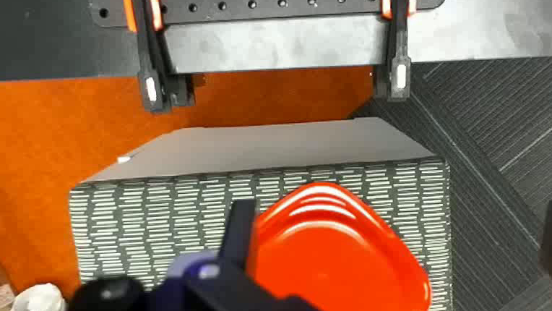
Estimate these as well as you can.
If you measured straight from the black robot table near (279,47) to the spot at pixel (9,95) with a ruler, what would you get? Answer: 93.8cm
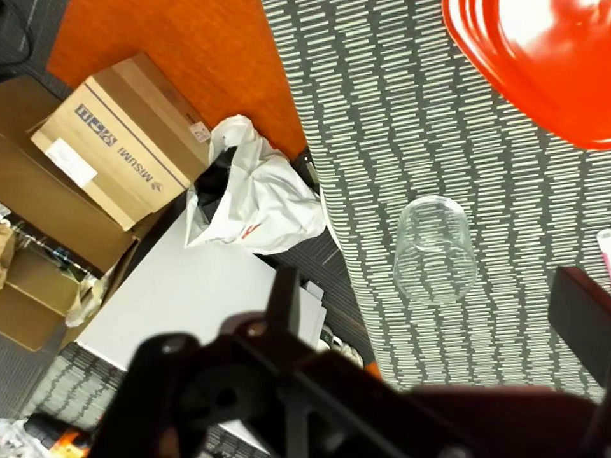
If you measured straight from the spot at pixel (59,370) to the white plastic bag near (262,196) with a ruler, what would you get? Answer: 49.4cm
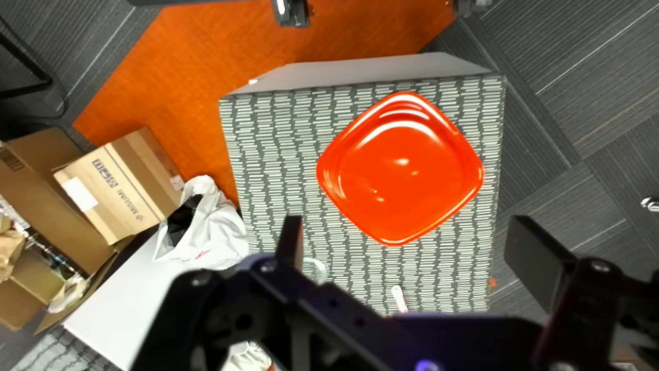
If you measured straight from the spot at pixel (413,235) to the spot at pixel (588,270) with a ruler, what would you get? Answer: 60.2cm
